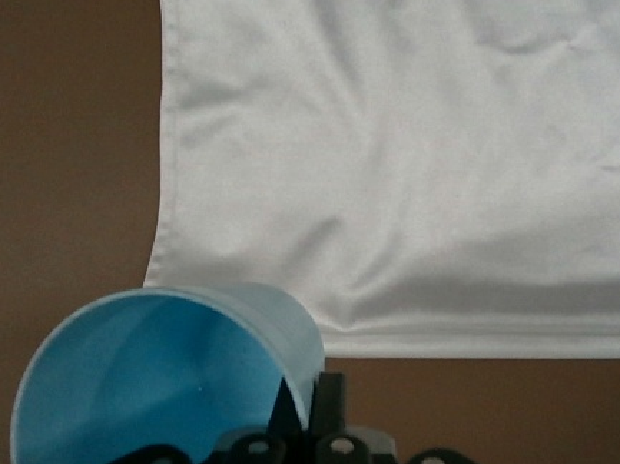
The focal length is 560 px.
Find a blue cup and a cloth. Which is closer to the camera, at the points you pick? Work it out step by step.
Blue cup: at (151, 365), depth ~ 18.4 cm
Cloth: at (481, 103), depth ~ 37.9 cm
Depths: 18.4 < 37.9
Answer: blue cup
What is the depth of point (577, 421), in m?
0.372
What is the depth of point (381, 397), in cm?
38.2
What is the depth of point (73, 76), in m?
0.401
